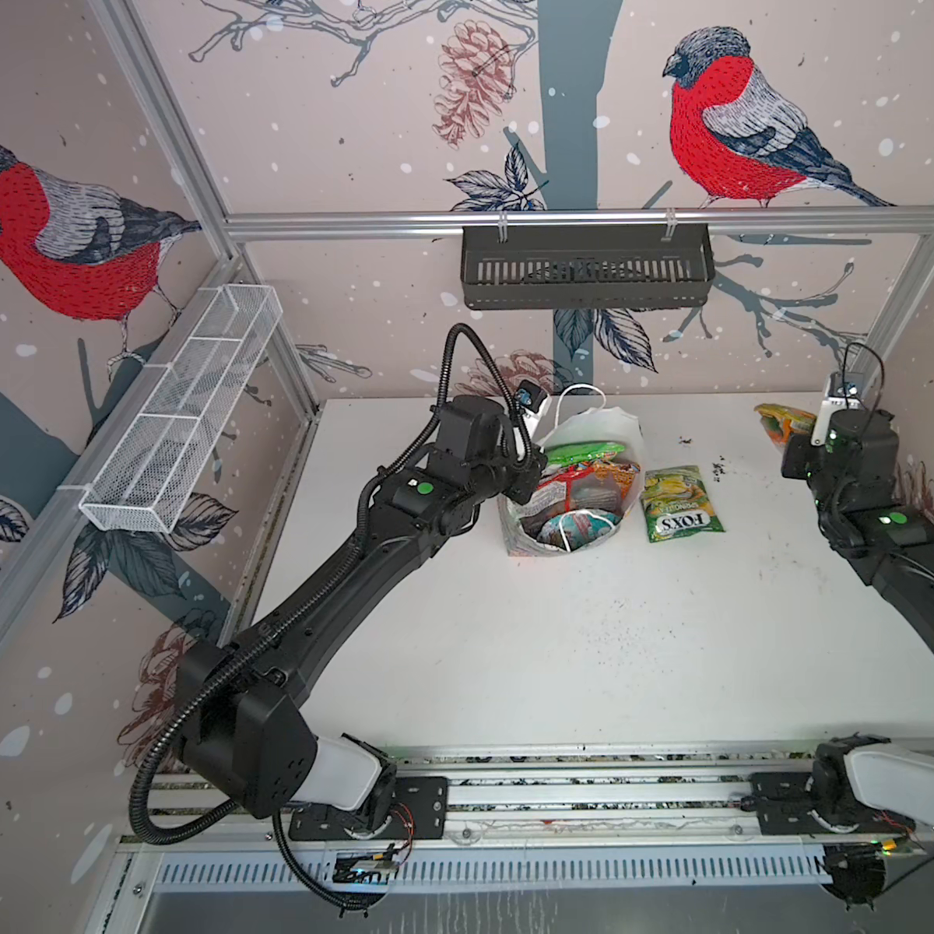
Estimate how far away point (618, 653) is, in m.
0.885
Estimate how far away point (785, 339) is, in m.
1.161
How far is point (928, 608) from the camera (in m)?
0.496
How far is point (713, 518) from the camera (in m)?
1.021
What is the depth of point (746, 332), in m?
1.157
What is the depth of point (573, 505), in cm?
92.5
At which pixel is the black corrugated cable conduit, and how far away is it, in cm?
(433, 416), 60.0 cm
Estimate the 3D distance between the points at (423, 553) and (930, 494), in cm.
92.0
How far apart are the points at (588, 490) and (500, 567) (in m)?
0.219
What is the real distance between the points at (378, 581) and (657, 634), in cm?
49.4
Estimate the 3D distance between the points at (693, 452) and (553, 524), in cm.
39.3
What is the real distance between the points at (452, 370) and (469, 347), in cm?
5.9
